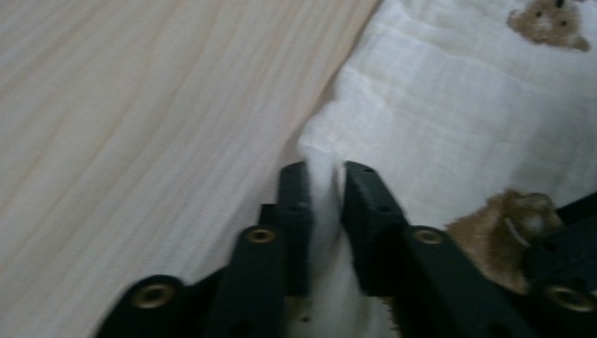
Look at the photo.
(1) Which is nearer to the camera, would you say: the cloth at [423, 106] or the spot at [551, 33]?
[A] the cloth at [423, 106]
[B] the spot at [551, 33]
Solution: [A] the cloth at [423, 106]
